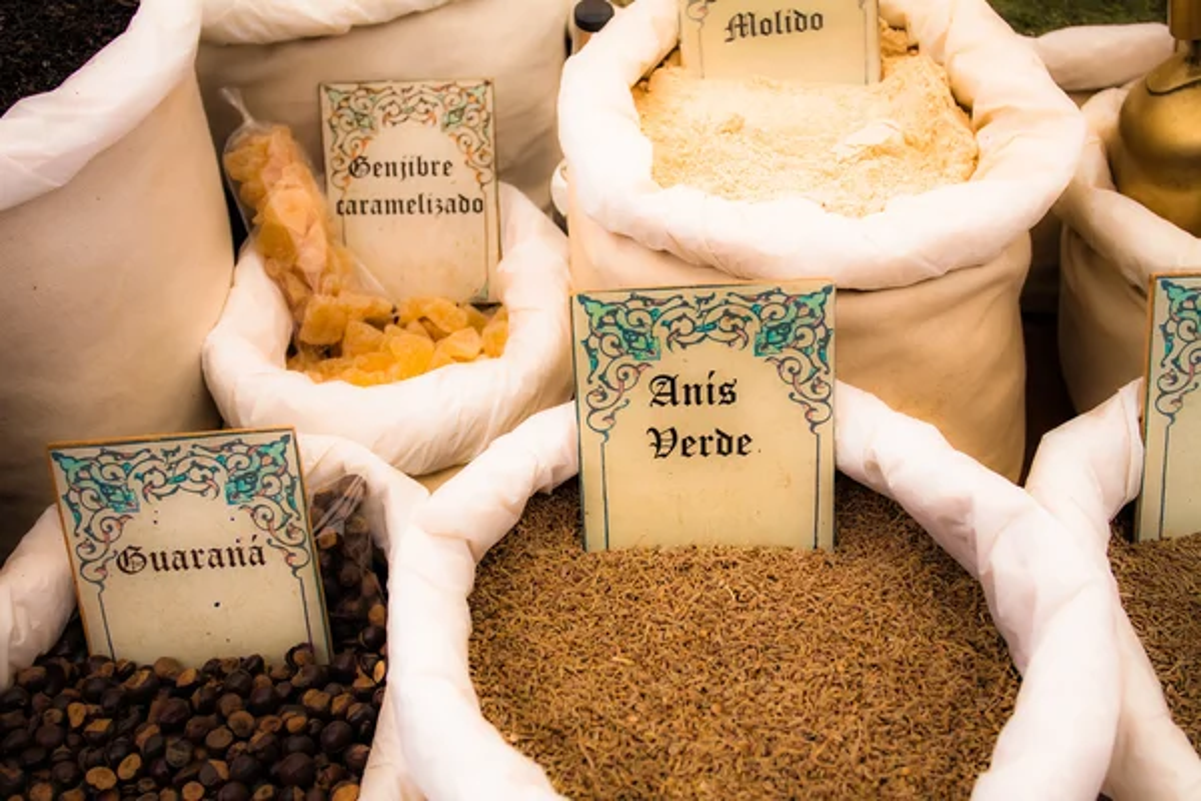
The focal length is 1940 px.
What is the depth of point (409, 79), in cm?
114.3
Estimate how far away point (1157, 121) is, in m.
1.00
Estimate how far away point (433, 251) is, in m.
1.16
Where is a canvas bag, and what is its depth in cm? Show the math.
Position in the image: (429, 397)
Edge pixels: (213, 393), (569, 333)
Size in the image = sqrt((569 - 213)^2 + (393 - 333)^2) = 361 px
True size: about 19.2 cm
Depth = focal length * true size / size in the image = 1940 * 19.2 / 361 = 103.2 cm
